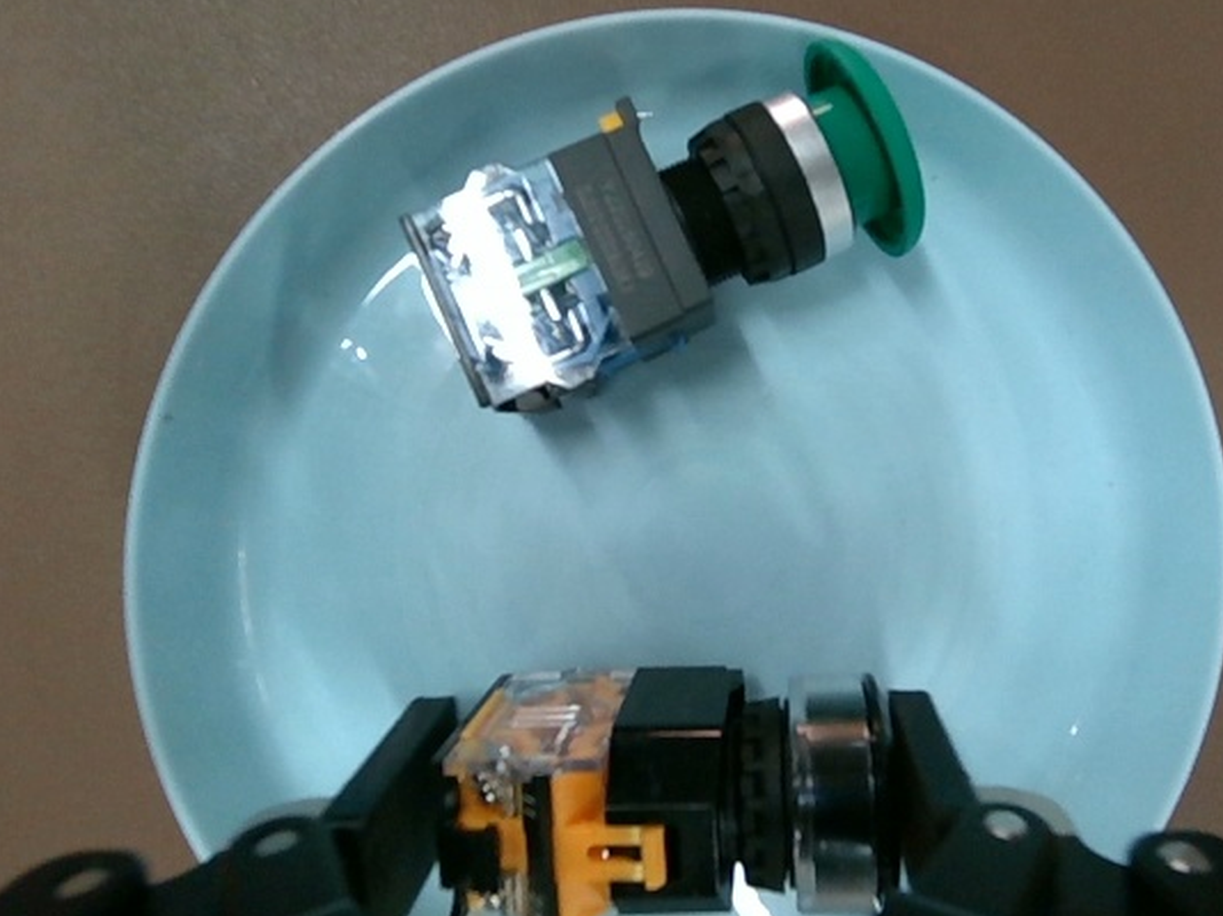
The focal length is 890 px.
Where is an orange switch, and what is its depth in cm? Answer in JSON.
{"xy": [644, 793], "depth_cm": 12.8}
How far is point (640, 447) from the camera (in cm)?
16.3
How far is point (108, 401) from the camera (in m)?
0.158
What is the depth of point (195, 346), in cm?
14.1
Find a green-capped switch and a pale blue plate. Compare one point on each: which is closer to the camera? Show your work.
Green-capped switch: at (656, 255), depth ≈ 13.8 cm
Pale blue plate: at (1022, 518), depth ≈ 16.9 cm
Depths: 13.8 < 16.9
Closer: green-capped switch
